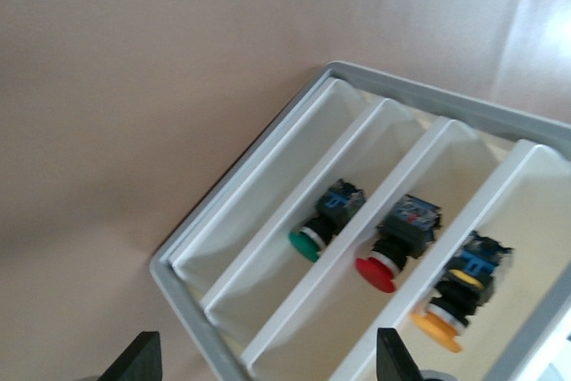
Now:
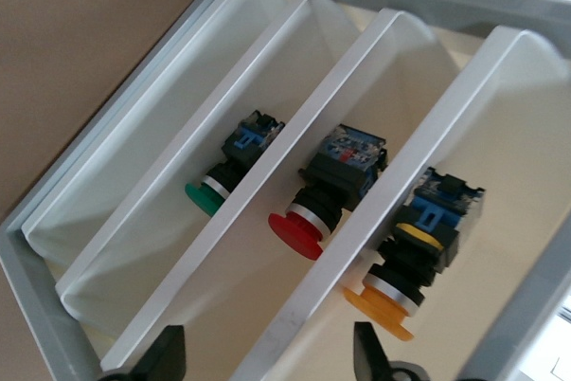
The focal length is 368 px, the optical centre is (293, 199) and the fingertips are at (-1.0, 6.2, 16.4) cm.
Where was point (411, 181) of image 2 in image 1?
[461, 241]
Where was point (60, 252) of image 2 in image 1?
[193, 277]
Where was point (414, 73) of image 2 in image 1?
[462, 160]
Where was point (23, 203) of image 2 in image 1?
[169, 241]
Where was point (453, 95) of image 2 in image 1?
[490, 184]
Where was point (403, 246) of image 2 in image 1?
[454, 286]
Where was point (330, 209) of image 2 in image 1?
[400, 257]
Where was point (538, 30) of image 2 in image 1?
[549, 144]
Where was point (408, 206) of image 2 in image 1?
[458, 257]
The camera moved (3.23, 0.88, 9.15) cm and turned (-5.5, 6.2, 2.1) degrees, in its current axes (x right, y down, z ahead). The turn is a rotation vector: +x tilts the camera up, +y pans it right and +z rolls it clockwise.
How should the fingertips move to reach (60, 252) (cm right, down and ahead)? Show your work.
Match in image 1: (193, 277)
Lens distortion: small
Without the rotation = (193, 277) rotated by (5.5, -6.2, -2.1) degrees = (153, 247)
Shift in x = 153 - 60 = 93 px
Pixels from centre = 153 - 293 = -140 px
Depth = (focal length * move right - pixels from centre * move ahead) / shift = (368 * 3.23 - (-140) * 9.15) / 93 = (1188.64 - (-1281)) / 93 = 2469.64 / 93 = 26.6 cm
Right of the camera ≈ -17.1 cm
Down from the camera ≈ 3.9 cm
Offset = (right, down, depth) - fingertips = (-17.1, 3.9, 26.6) - (-1.0, 6.2, 16.4) = (-16.1, -2.3, 10.2) cm
Between the fingers? no
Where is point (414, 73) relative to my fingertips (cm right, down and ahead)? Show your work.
Match in image 1: (462, 160)
Lens distortion: small
Without the rotation = (462, 160) rotated by (5.5, -6.2, -2.1) degrees = (416, 121)
Shift in y = 121 - 73 = 48 px
Pixels from centre = 121 - 199 = -78 px
Depth = (focal length * move down - pixels from centre * move ahead) / shift = (368 * 0.88 - (-78) * 9.15) / 48 = (323.84 - (-713.7)) / 48 = 1037.54 / 48 = 21.6 cm
Right of the camera = (x - centre x) * depth / focal length = (414 - 293) * 21.6 / 368 = 7.1 cm
Down from the camera = (y - centre y) * depth / focal length = (73 - 199) * 21.6 / 368 = -7.4 cm
Offset = (right, down, depth) - fingertips = (7.1, -7.4, 21.6) - (-1.0, 6.2, 16.4) = (8.1, -13.6, 5.2) cm
Between the fingers? no
